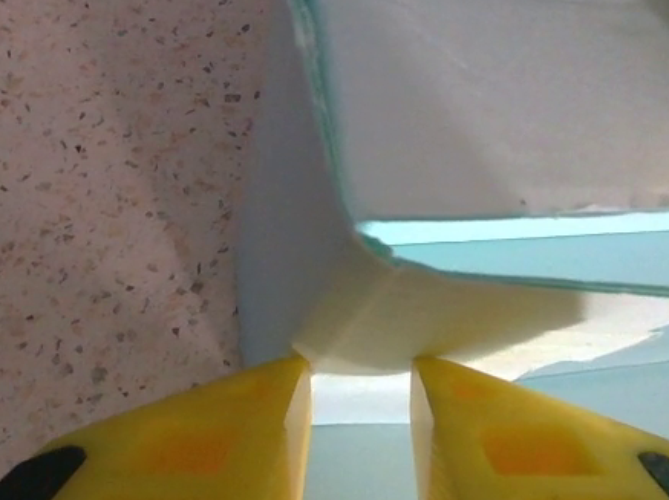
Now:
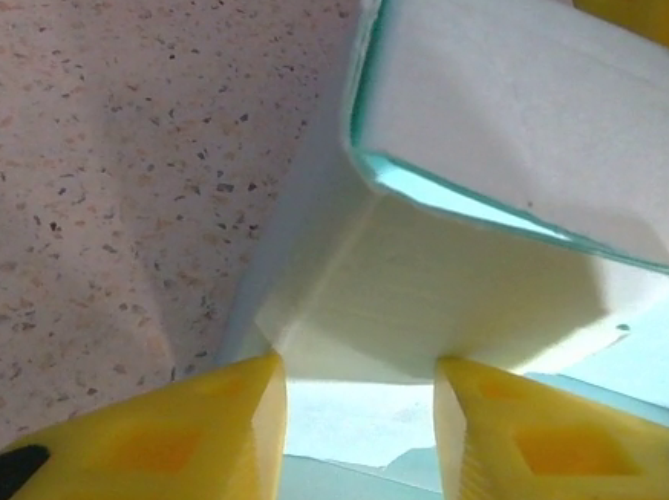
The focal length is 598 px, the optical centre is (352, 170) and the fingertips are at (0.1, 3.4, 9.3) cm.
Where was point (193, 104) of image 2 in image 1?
[195, 20]
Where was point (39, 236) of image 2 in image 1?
[67, 158]
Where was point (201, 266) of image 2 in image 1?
[216, 173]
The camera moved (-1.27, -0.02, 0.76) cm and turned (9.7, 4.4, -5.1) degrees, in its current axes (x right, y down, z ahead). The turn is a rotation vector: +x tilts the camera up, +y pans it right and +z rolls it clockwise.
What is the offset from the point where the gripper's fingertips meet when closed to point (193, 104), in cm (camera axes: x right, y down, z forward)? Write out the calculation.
In image 1: (195, 20)
Lens distortion: small
Corrected for the turn = (195, 20) rotated by (-9.7, -4.4, 5.1) degrees = (160, 107)
Shift in x = 160 - 193 = -33 px
Pixels from centre = 160 - 352 = -192 px
Depth = (focal length * move right - pixels from centre * move ahead) / shift = (598 * (-1.27) - (-192) * 0.76) / (-33) = (-759.46 - (-145.92)) / (-33) = -613.54 / (-33) = 18.6 cm
Right of the camera = (x - centre x) * depth / focal length = (193 - 352) * 18.6 / 598 = -4.9 cm
Down from the camera = (y - centre y) * depth / focal length = (104 - 170) * 18.6 / 598 = -2.1 cm
Offset = (right, down, depth) - fingertips = (-4.9, -2.1, 18.6) - (0.1, 3.4, 9.3) = (-5.0, -5.5, 9.3) cm
Is that point where the fingertips would close? no
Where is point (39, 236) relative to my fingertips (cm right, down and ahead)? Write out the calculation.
In image 1: (67, 158)
Lens distortion: small
Corrected for the turn = (67, 158) rotated by (-9.7, -4.4, 5.1) degrees = (4, 233)
Shift in x = 4 - 39 = -35 px
Pixels from centre = 4 - 352 = -348 px
Depth = (focal length * move right - pixels from centre * move ahead) / shift = (598 * (-1.27) - (-348) * 0.76) / (-35) = (-759.46 - (-264.48)) / (-35) = -494.98 / (-35) = 14.1 cm
Right of the camera = (x - centre x) * depth / focal length = (39 - 352) * 14.1 / 598 = -7.4 cm
Down from the camera = (y - centre y) * depth / focal length = (236 - 170) * 14.1 / 598 = 1.6 cm
Offset = (right, down, depth) - fingertips = (-7.4, 1.6, 14.1) - (0.1, 3.4, 9.3) = (-7.5, -1.8, 4.8) cm
Is that point where the fingertips would close? no
